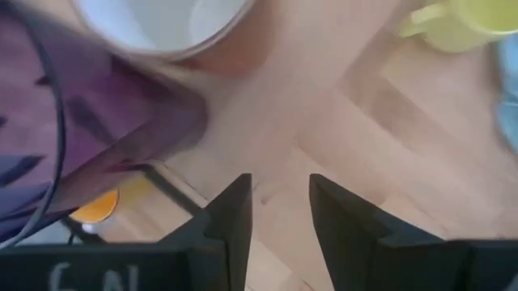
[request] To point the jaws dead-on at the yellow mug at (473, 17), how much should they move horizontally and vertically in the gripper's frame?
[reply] Move 187 mm right and 82 mm up.
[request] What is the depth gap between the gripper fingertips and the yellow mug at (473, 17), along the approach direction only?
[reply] Approximately 167 mm.
